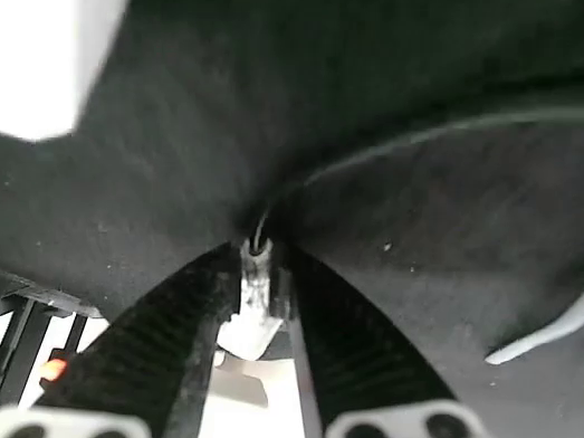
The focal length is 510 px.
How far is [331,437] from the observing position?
0.07 metres

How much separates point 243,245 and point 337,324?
3.4 centimetres

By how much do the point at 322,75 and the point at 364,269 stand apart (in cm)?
7.1

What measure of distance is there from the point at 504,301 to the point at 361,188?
62mm

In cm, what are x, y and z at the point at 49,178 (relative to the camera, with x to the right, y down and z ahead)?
(-5.4, -0.9, 11.2)

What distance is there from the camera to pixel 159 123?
8.3 centimetres

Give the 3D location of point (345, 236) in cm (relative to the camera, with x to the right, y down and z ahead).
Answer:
(1.2, 0.4, 11.2)

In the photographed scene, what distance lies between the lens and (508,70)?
0.200 feet

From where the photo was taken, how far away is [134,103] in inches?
3.14

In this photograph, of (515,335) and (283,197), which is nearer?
(283,197)

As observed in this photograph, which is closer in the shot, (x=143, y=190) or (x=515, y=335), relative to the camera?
(x=143, y=190)

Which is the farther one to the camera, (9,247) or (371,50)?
(9,247)

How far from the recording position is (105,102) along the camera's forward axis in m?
0.08

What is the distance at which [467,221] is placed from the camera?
3.79 inches

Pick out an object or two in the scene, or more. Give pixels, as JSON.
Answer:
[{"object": "white plug", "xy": [250, 317]}]

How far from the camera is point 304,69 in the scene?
6.6 cm

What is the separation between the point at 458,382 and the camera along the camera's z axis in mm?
232

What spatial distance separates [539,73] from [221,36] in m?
0.04
